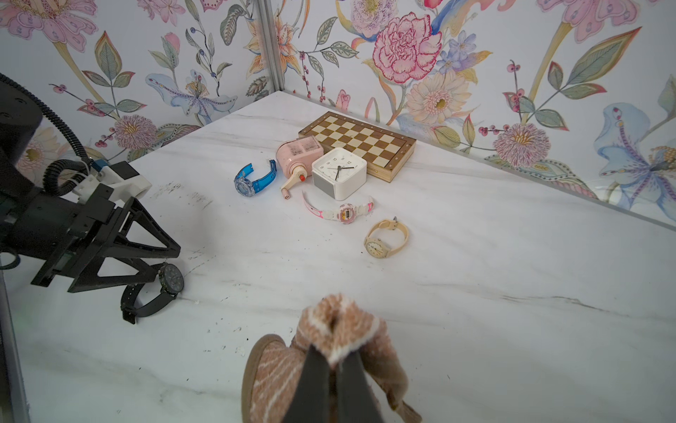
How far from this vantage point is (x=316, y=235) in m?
0.392

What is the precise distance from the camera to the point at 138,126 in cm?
60.5

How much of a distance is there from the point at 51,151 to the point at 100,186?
46.0 cm

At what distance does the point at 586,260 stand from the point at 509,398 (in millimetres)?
237

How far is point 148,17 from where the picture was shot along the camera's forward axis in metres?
0.538

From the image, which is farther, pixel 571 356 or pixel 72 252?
pixel 571 356

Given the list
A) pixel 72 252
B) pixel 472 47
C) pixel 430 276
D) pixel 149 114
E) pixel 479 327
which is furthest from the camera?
pixel 149 114

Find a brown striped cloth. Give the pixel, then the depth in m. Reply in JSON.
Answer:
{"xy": [340, 325], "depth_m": 0.082}

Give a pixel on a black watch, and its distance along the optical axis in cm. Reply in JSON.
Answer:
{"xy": [170, 281], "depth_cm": 31.9}

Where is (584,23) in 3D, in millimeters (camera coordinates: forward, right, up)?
(353, 382, 250)

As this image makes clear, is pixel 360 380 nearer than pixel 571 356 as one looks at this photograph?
Yes

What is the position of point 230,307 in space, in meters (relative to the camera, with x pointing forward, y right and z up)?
(0.319, -0.135, -0.132)

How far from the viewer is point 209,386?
26.2 cm

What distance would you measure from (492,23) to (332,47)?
1.254 feet

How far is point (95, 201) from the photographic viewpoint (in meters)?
0.231

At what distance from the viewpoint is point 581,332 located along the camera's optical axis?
0.281 meters

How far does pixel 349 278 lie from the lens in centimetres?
34.0

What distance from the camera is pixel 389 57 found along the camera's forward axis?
22.37 inches

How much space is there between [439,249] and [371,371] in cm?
31.7
